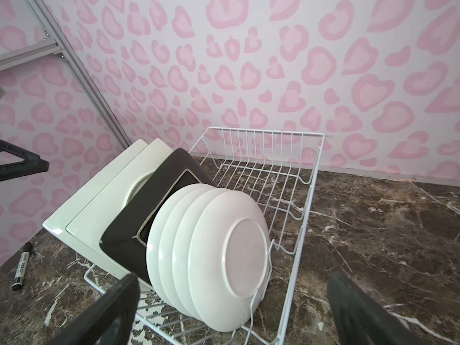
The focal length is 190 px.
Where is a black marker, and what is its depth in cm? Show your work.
Position in the image: (20, 272)
Endpoints: (15, 290), (28, 242)
Span in pixels = sqrt((28 - 15)^2 + (290 - 242)^2) = 50 px
Physical span: about 14.0 cm
Distance from the camera = focal length * physical span / span in pixels = 190 * 14.0 / 50 = 53.2 cm
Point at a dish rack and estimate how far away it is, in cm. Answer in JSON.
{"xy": [263, 163], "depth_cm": 58.0}
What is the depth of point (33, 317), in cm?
41.9
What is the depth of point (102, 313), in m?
0.071
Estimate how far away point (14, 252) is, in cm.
61.2
